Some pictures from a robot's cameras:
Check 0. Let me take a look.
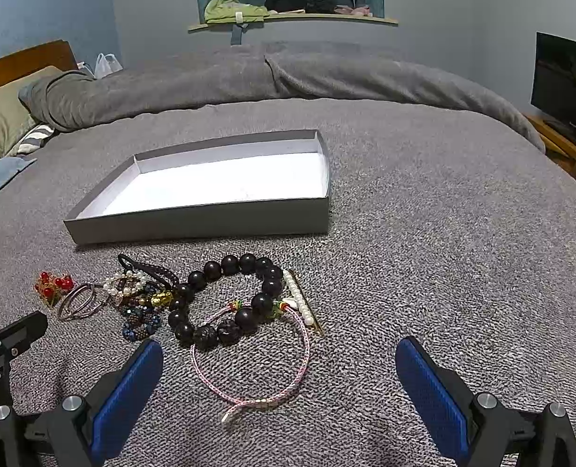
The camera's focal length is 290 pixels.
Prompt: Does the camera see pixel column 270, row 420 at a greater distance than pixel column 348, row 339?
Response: No.

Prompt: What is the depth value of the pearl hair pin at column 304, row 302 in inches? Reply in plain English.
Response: About 7.5 inches from the camera.

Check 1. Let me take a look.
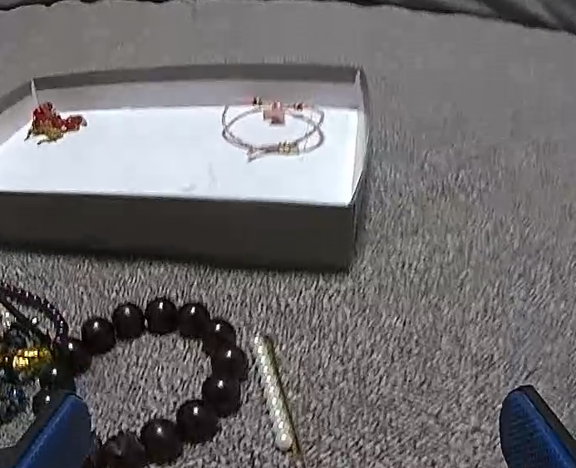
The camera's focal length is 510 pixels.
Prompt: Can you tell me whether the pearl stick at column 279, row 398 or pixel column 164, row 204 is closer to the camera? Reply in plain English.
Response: The pearl stick at column 279, row 398 is in front.

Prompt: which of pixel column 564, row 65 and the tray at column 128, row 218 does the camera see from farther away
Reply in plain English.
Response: Farther: pixel column 564, row 65

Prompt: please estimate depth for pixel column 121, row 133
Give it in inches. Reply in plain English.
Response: That's 14.6 inches.

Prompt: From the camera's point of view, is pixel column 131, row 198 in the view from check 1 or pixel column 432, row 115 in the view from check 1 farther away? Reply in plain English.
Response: The farther one is pixel column 432, row 115 in the view from check 1.

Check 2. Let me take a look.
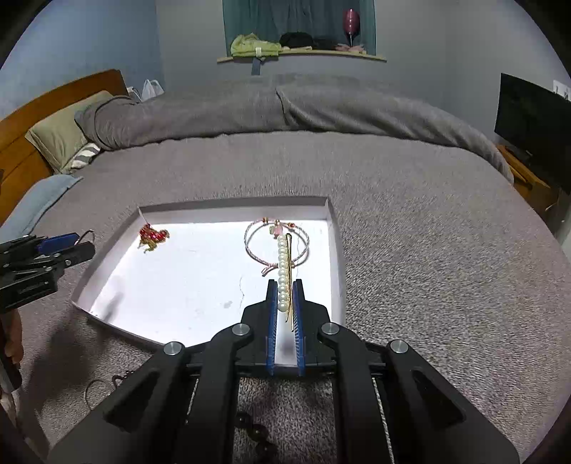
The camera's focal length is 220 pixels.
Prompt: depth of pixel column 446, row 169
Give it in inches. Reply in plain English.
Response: 14.9 inches or so.

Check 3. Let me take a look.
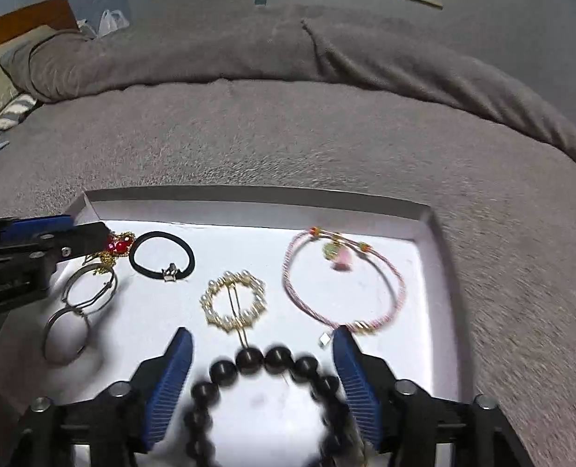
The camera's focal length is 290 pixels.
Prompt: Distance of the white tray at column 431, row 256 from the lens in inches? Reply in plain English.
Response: The white tray at column 431, row 256 sits about 6.8 inches away.

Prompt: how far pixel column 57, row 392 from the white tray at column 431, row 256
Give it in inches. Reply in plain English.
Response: Close to 10.3 inches.

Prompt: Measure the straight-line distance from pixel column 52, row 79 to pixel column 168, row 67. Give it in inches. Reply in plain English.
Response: About 19.6 inches apart.

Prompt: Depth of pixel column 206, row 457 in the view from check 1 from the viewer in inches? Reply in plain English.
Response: Estimated at 6.3 inches.

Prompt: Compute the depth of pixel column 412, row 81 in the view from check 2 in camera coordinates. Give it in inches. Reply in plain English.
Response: It's about 58.5 inches away.

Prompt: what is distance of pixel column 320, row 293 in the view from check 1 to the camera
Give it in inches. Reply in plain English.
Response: About 9.0 inches from the camera.

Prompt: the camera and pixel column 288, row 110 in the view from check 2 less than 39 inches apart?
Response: Yes.

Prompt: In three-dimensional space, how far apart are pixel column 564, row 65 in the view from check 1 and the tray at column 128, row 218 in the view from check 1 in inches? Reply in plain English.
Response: It comes to 20.5 inches.

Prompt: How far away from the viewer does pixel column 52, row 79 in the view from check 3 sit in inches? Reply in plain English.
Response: It's roughly 23.0 inches from the lens.

